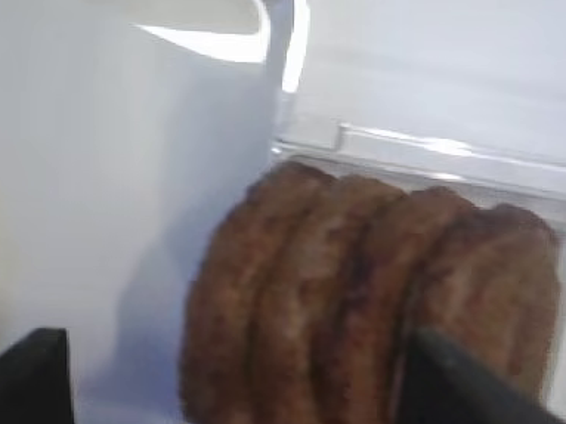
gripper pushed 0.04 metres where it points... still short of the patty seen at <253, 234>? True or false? true
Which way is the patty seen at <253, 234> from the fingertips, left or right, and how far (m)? The side offset from the fingertips to the patty seen at <253, 234> works out to 0.005 metres right.
